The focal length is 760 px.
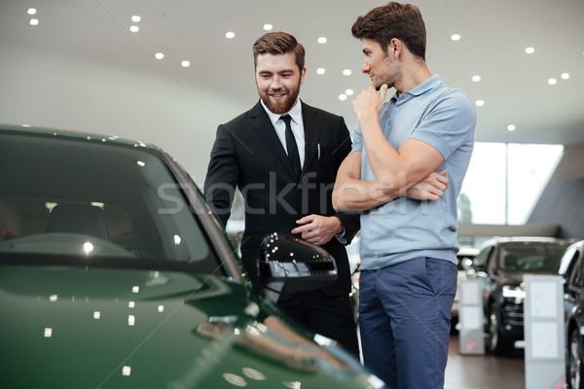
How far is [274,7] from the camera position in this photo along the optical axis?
425 inches

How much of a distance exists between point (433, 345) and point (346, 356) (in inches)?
32.0

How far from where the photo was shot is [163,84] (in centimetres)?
1443

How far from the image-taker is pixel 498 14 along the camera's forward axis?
1102cm

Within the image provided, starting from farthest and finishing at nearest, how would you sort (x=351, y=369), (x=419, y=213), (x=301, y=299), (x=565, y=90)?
(x=565, y=90) → (x=301, y=299) → (x=419, y=213) → (x=351, y=369)

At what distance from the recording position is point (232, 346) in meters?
1.31

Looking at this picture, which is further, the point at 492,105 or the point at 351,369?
the point at 492,105

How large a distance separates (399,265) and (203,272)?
687 millimetres

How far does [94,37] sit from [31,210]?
10555mm

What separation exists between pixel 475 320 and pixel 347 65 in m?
5.92

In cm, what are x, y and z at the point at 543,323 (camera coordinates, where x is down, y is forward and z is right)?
(110, 648, 214)

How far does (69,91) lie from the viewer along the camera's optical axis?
13.3 metres

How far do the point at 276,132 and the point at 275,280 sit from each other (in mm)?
1200

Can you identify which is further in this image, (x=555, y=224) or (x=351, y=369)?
(x=555, y=224)

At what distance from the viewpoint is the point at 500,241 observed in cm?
1094

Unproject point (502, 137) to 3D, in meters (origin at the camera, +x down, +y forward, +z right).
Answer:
(-1.69, 22.64, 6.26)

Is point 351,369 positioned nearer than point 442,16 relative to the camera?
Yes

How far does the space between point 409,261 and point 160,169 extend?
78cm

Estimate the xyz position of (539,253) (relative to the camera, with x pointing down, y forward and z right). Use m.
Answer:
(0.82, 10.59, 3.45)

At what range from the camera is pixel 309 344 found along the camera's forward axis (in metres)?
1.46

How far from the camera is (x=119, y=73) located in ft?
45.4

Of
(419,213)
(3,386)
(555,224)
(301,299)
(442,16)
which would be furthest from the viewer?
(555,224)

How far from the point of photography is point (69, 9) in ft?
35.2
